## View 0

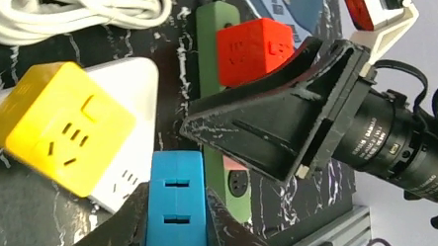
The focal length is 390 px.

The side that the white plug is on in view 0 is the left.
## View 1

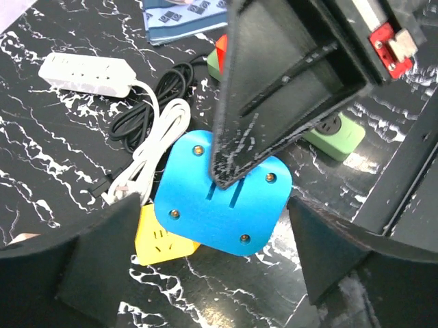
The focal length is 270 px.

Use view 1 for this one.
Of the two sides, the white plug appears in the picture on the left.
